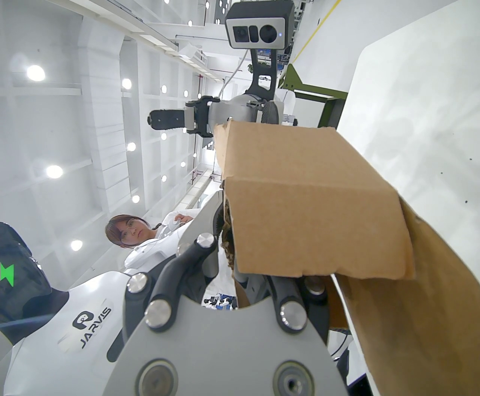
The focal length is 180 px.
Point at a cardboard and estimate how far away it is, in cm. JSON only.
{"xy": [310, 208], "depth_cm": 6.8}
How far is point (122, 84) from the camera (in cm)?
416.2
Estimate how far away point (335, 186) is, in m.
0.07
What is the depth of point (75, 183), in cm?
364.2
